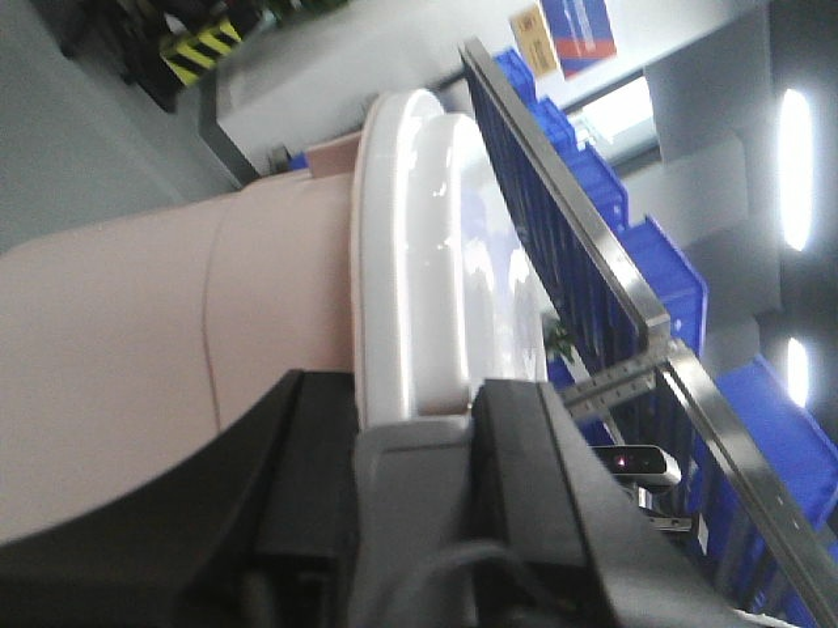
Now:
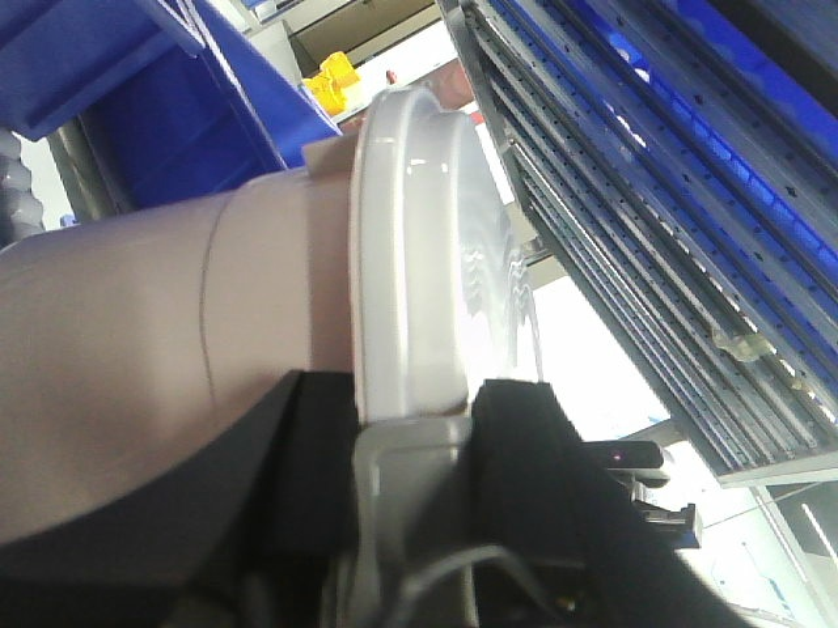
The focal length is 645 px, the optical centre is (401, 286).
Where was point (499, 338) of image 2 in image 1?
[500, 342]
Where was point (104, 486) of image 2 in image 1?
[109, 488]
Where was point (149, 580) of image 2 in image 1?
on the gripper
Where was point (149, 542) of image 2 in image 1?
on the gripper
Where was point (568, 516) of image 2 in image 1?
on the gripper
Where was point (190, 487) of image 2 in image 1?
on the gripper
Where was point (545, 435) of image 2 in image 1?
on the gripper
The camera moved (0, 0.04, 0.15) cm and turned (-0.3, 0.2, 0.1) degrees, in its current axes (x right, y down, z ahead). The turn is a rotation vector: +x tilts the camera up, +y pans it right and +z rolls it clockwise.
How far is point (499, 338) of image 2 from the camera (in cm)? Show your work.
Same point in image 1: (500, 342)
Lens distortion: small
Corrected for the turn = (500, 342) rotated by (0.3, -0.2, -0.1) degrees = (498, 338)
Parallax in x = 498 - 499 = -1 px, too small to triangulate
Depth by eye: about 15.4 cm
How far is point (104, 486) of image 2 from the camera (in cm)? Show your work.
Same point in image 1: (109, 488)
Lens distortion: small
Corrected for the turn = (109, 488) rotated by (0.3, -0.2, -0.1) degrees = (107, 485)
Parallax in x = 107 - 104 = 3 px, too small to triangulate
Depth by eye: about 15.4 cm
